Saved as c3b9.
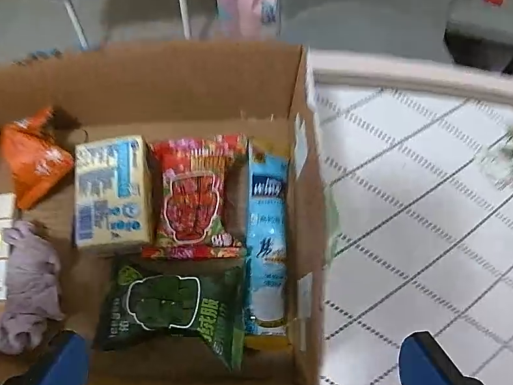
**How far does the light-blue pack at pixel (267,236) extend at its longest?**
15.6 cm.

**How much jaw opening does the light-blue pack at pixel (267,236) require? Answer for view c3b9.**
3.4 cm.

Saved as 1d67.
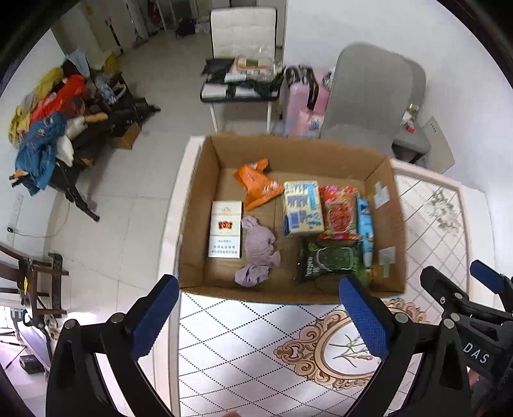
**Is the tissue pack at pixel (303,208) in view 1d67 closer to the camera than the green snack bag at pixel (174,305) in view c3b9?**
No.

